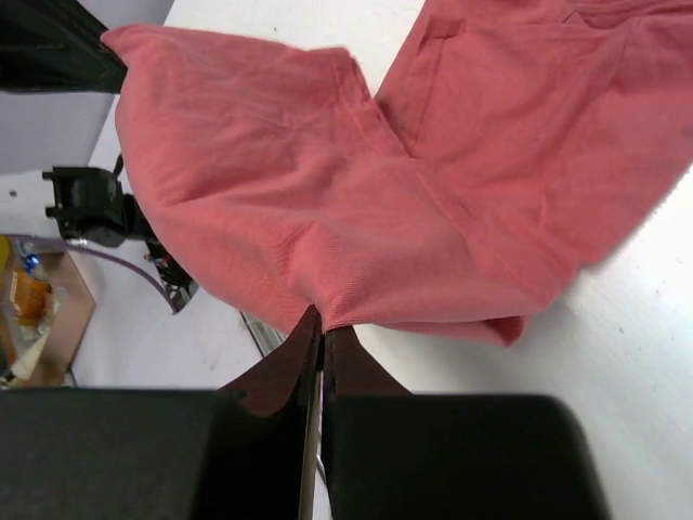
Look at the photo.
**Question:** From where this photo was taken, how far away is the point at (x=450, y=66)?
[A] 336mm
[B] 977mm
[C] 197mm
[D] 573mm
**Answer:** A

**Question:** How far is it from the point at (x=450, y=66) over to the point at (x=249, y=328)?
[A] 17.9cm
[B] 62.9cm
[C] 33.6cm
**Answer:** C

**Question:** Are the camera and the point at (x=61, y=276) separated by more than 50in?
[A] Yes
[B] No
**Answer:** B

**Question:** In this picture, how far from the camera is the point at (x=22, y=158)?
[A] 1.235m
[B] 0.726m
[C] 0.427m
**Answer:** B

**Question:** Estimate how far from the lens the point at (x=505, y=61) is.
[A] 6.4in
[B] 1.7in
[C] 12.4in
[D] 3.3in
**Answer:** C

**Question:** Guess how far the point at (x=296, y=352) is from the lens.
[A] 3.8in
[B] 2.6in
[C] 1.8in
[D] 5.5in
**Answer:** A

